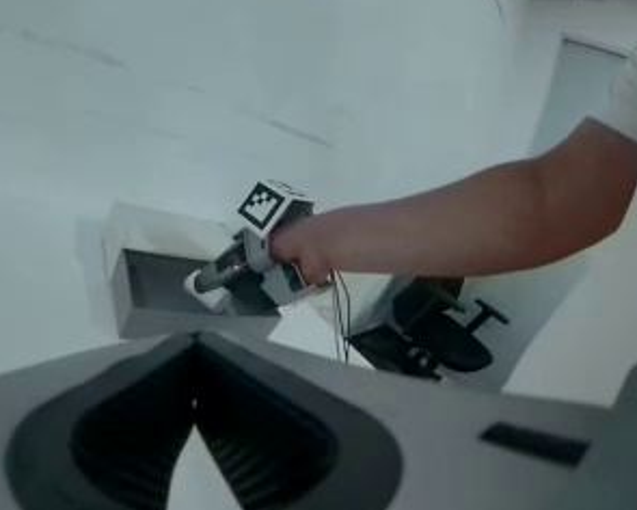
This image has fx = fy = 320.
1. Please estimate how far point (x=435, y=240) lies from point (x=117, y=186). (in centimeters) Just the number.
55.5
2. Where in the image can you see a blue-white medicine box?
No blue-white medicine box in view
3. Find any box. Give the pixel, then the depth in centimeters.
(x=145, y=286), 36.7 cm
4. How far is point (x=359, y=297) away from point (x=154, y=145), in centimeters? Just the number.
140.7
